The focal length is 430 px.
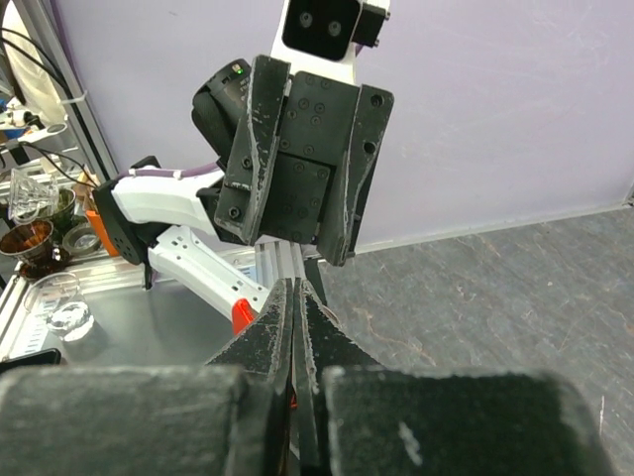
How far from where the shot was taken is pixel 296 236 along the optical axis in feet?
0.85

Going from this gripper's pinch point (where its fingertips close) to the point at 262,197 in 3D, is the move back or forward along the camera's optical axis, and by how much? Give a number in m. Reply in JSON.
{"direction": "forward", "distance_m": 0.036}

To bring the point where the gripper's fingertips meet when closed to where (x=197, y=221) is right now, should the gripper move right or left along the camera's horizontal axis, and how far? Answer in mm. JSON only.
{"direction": "left", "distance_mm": 116}

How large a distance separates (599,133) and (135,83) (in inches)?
32.24

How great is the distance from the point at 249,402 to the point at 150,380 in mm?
10

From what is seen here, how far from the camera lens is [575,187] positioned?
0.89 metres

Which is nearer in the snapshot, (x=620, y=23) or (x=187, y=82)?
(x=187, y=82)

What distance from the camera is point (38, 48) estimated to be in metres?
0.55

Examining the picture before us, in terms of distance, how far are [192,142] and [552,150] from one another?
661 millimetres

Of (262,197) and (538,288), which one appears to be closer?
(262,197)

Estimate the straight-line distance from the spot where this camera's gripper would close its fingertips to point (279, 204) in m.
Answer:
0.11

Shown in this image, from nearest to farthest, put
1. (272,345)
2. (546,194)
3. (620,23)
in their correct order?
(272,345) < (620,23) < (546,194)

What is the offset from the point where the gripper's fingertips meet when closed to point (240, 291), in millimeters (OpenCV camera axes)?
(-90, 50, 394)

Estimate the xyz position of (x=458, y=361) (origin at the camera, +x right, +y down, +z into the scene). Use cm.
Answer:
(20.7, 18.1, 63.4)

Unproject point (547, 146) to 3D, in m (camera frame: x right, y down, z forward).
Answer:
(0.430, -0.171, 0.812)

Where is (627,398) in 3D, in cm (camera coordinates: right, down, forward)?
(41.0, 21.2, 57.6)

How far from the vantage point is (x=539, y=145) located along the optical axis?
0.81 meters

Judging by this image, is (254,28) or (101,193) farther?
(254,28)

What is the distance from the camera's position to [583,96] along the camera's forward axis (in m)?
0.76

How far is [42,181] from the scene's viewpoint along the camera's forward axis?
2.836 feet

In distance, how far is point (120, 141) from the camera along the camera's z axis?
674mm

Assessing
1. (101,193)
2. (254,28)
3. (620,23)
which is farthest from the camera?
(620,23)

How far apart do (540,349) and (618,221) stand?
37.3 centimetres

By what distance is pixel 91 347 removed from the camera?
2.279 feet

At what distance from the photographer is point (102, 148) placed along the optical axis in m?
0.66

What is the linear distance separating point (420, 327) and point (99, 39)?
0.64 metres

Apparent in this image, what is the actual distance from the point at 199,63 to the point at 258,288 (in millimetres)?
340
